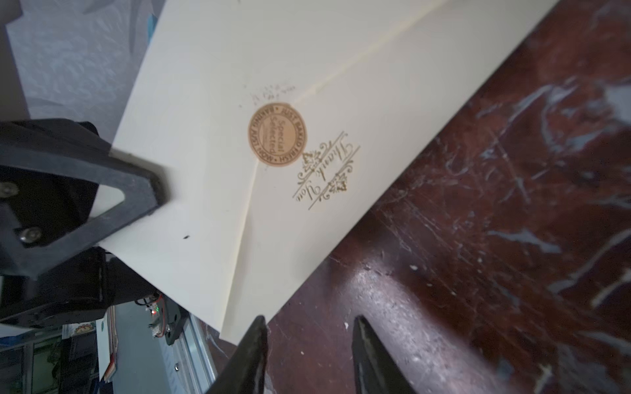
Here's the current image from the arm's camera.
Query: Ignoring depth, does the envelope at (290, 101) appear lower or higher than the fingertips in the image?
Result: higher
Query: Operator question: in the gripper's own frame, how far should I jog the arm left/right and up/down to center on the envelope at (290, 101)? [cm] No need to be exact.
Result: left by 1 centimetre, up by 8 centimetres
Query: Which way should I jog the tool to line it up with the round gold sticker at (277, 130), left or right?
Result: left
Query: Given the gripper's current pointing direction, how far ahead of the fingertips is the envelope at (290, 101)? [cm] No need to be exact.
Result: approx. 3 centimetres
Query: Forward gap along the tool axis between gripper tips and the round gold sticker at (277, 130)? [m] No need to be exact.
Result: approx. 0.03 metres
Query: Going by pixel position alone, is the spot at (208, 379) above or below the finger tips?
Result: below
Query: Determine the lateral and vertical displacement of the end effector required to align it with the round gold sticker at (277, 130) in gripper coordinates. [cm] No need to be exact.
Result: left by 1 centimetre / up by 7 centimetres
